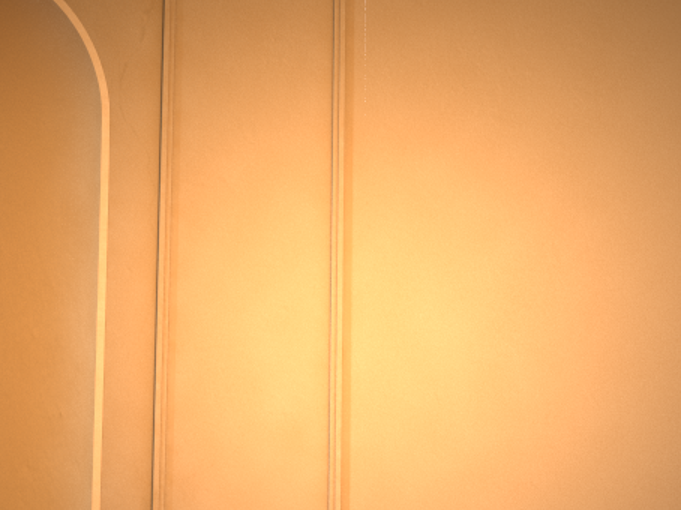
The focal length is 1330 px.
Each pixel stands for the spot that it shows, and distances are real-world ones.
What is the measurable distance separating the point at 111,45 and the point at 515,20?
158 centimetres

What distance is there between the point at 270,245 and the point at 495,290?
884 mm

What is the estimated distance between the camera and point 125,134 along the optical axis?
496 centimetres

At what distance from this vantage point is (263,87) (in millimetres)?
5172

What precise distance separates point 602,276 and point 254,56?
62.2 inches

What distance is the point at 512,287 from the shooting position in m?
5.14

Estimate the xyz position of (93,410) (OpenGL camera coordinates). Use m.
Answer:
(-0.88, -0.56, -4.75)

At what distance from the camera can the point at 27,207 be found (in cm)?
510

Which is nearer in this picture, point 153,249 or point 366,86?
point 153,249

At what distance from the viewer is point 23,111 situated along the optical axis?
203 inches

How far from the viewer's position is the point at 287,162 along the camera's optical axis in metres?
5.14

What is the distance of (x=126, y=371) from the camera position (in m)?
4.81

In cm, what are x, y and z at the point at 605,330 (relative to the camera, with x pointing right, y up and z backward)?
(101, -29, -508)

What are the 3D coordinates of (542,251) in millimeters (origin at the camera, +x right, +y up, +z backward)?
(780, 12, -5156)

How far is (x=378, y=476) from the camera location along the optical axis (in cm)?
499

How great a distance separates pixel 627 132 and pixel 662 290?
0.63m

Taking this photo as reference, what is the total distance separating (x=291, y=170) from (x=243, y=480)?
47.2 inches

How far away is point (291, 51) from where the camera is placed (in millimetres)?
5224

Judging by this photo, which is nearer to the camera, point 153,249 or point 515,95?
point 153,249

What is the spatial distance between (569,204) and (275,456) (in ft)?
4.91
